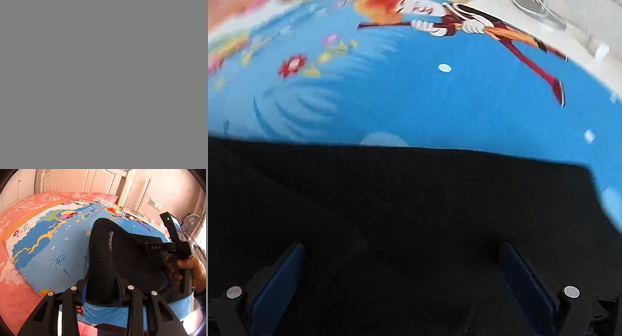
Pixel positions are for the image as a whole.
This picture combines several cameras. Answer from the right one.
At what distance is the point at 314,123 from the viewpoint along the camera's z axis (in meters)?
0.171

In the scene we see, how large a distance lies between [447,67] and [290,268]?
21.4 centimetres

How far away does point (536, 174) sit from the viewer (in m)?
0.147

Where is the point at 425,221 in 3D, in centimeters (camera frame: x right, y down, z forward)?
(0.6, 2.9, 12.2)

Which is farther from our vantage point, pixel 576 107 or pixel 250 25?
pixel 250 25

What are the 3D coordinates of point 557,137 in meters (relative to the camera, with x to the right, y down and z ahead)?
(0.136, -0.030, 0.189)

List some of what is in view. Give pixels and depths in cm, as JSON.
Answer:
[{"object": "pants", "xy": [404, 201], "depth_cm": 12.7}]

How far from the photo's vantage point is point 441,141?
6.80 inches

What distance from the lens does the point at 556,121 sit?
19.9 centimetres

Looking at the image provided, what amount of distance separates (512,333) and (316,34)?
0.352 m

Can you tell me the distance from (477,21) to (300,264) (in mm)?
349

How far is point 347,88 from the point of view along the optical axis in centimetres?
19.1

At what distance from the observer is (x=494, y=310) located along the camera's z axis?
3.94 inches

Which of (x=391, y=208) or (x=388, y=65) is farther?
(x=388, y=65)

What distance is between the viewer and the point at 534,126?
19.1cm

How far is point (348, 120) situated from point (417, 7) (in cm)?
23.9

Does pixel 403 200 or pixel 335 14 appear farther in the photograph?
pixel 335 14

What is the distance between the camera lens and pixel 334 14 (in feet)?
0.897
